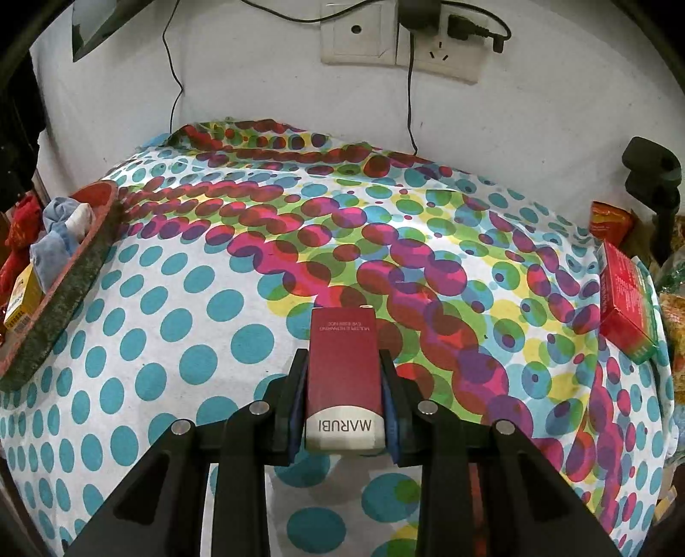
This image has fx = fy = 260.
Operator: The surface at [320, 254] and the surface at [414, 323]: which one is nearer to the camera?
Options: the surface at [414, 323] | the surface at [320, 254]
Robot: the surface at [414, 323]
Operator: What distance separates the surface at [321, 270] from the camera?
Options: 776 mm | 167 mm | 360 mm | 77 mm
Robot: 167 mm
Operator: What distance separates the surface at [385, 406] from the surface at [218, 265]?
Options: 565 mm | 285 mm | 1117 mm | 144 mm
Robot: 144 mm
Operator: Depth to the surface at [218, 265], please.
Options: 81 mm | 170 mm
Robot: 170 mm
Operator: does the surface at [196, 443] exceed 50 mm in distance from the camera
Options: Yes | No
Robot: Yes
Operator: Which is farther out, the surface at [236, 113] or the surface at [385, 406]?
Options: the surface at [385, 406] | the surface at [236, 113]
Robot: the surface at [236, 113]
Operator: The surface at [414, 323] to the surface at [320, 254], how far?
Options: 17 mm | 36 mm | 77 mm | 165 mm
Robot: 77 mm
